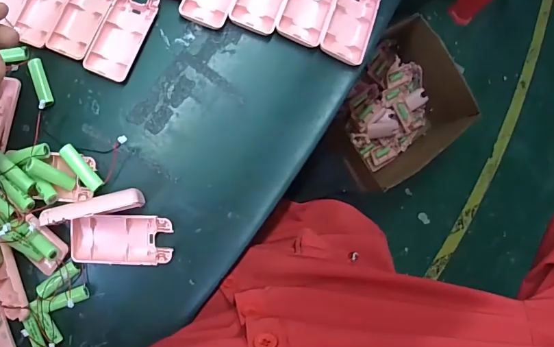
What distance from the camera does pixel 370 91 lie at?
1097mm

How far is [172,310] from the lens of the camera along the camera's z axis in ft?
1.244

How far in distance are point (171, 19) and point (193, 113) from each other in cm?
9.7

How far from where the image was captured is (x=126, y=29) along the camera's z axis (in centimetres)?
37.0

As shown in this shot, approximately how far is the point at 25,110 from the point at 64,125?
0.044 meters

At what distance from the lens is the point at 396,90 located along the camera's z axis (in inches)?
44.52

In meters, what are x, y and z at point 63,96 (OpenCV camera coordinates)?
(-0.202, -0.076, 0.365)

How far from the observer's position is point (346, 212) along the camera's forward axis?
20.60 inches

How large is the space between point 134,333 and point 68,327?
0.067m

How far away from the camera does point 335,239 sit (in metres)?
0.465

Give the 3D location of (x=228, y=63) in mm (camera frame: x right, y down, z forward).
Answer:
(-44, -105, 394)

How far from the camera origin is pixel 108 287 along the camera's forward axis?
1.206ft

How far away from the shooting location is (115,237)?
1.196 feet

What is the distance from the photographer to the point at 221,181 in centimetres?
38.7

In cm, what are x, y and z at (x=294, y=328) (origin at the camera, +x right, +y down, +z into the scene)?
(1.5, 9.9, 26.4)
